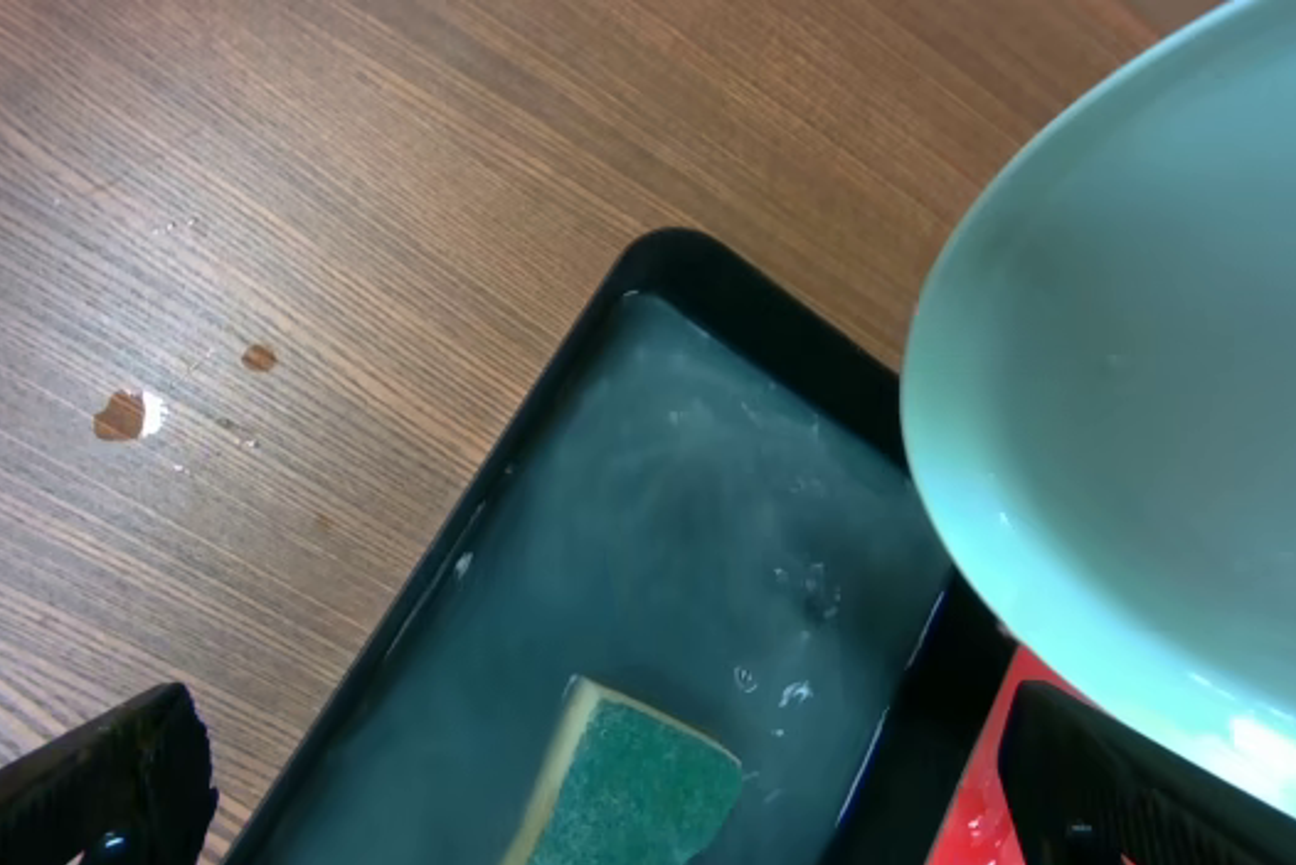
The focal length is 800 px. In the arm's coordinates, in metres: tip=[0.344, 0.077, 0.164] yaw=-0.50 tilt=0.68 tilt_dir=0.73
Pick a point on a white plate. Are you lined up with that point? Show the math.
White plate: at (1149, 358)
Where the gripper would land if lowered vertically: (462, 639)
Offset right in the image ≈ 0.112 m
Offset up in the image ≈ 0.060 m
Image right, in the arm's axes = (cos(yaw), sin(yaw)) = (cos(-0.50), sin(-0.50)) = (0.878, -0.479)
Image up, in the arm's axes = (-sin(yaw), cos(yaw)) = (0.479, 0.878)
Move = offset right × image right + offset up × image up = 0.112 × (0.878, -0.479) + 0.060 × (0.479, 0.878) = (0.127, -0.001) m
Goal = tip + move = (0.344, 0.077) + (0.127, -0.001) = (0.471, 0.076) m
Length of the move = √(0.127² + (-0.001)²) = 0.127 m
Lined up (within 0.02 m)? 0.127 ≥ 0.02, so no
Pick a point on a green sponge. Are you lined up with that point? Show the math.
Green sponge: at (639, 779)
Where the gripper would land if lowered vertically: (462, 639)
Offset right in the image ≈ 0.052 m
Offset up in the image ≈ -0.041 m
Image right, in the arm's axes = (cos(yaw), sin(yaw)) = (cos(-0.50), sin(-0.50)) = (0.878, -0.479)
Image up, in the arm's axes = (-sin(yaw), cos(yaw)) = (0.479, 0.878)
Move = offset right × image right + offset up × image up = 0.052 × (0.878, -0.479) + (-0.041) × (0.479, 0.878) = (0.026, -0.061) m
Goal = tip + move = (0.344, 0.077) + (0.026, -0.061) = (0.370, 0.016) m
Length of the move = √(0.026² + (-0.061)²) = 0.066 m
Lined up (within 0.02 m)? 0.066 ≥ 0.02, so no
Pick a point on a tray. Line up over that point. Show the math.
Tray: at (688, 555)
Where the gripper would land if lowered vertically: (462, 639)
Offset right in the image ≈ 0.078 m
Offset up in the image ≈ 0.028 m
Image right, in the arm's axes = (cos(yaw), sin(yaw)) = (cos(-0.50), sin(-0.50)) = (0.878, -0.479)
Image up, in the arm's axes = (-sin(yaw), cos(yaw)) = (0.479, 0.878)
Move = offset right × image right + offset up × image up = 0.078 × (0.878, -0.479) + 0.028 × (0.479, 0.878) = (0.082, -0.013) m
Goal = tip + move = (0.344, 0.077) + (0.082, -0.013) = (0.426, 0.064) m
Length of the move = √(0.082² + (-0.013)²) = 0.083 m
Lined up already (within 0.02 m)? 0.083 ≥ 0.02, so no
